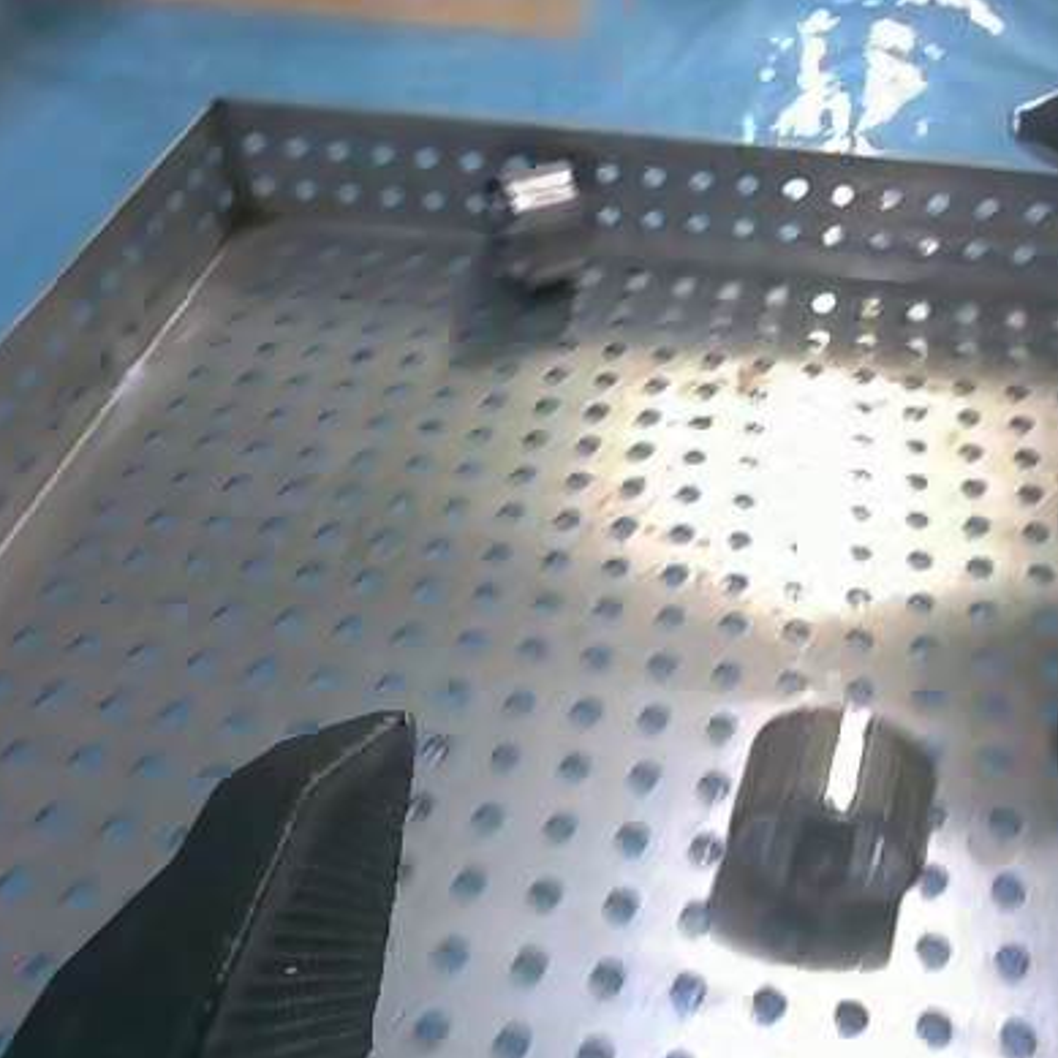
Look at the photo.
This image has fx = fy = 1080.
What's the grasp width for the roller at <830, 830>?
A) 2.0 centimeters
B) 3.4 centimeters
B
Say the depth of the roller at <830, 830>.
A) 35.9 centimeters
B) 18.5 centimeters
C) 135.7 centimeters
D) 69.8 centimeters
B
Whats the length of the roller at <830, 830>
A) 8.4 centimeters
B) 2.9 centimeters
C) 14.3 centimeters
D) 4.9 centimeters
D
